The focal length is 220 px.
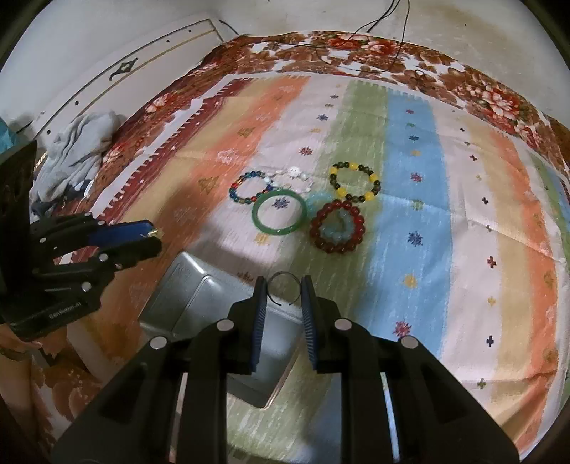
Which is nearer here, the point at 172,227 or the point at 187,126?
the point at 172,227

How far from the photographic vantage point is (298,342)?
0.21 meters

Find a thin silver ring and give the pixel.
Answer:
[281, 281]

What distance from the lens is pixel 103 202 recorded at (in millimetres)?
355

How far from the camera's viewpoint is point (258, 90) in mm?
518

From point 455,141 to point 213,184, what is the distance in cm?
50.6

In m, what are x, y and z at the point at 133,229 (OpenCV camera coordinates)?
(-0.127, -0.001, 0.153)

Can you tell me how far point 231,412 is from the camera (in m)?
0.17

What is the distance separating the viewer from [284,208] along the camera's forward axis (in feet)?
0.99

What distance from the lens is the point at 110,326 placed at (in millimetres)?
222

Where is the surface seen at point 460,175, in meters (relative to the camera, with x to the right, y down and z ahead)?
(0.317, -0.100, 0.293)

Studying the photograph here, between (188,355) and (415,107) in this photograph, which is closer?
(188,355)

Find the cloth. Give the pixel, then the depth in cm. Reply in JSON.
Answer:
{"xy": [463, 199], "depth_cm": 26.9}

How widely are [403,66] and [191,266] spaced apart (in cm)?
87.5

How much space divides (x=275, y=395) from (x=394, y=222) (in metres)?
0.25

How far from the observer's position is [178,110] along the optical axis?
20.78 inches

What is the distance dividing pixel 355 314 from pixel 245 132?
0.38 m

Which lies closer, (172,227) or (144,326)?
(144,326)

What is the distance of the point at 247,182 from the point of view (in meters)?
0.34
